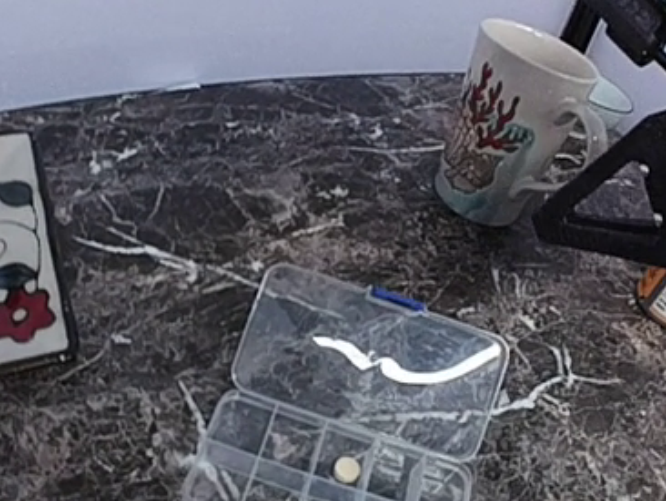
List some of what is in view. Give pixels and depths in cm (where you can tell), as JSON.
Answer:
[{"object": "clear pill organizer", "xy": [348, 430]}, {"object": "coral-patterned mug", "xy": [515, 122], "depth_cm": 41.1}]

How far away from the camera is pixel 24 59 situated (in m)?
0.452

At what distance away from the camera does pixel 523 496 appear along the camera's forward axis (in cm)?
30.1

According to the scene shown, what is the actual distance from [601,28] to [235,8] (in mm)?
530

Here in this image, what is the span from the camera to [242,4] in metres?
0.535

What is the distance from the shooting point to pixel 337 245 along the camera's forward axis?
414 millimetres

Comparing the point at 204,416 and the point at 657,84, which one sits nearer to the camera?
the point at 204,416

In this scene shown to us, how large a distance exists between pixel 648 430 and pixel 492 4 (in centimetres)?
53.2

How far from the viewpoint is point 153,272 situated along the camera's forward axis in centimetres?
35.4

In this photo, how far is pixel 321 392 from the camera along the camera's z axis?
320 millimetres

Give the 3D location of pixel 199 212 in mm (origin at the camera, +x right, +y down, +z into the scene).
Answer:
(-88, -26, 404)

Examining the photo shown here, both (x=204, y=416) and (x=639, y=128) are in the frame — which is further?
(x=204, y=416)

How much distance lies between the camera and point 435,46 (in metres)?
0.701

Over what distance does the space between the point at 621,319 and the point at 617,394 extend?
7.9cm

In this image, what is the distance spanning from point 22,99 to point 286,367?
0.340 metres

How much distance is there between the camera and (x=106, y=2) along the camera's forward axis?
1.519 ft

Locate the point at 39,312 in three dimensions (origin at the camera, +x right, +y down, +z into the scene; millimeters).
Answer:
(-149, 30, 292)

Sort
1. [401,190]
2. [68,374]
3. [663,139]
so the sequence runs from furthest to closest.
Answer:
[401,190] > [68,374] > [663,139]
